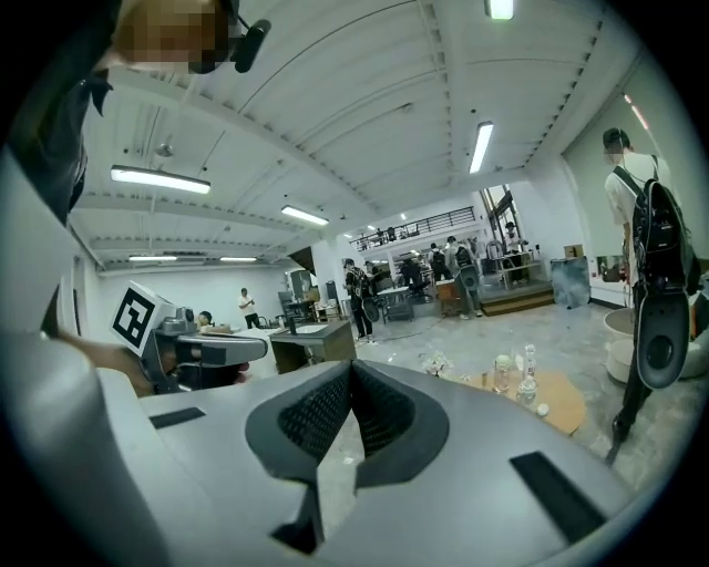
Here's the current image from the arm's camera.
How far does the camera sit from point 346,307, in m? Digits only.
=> 4.70
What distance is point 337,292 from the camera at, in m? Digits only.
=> 4.83
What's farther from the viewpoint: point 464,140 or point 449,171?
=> point 449,171
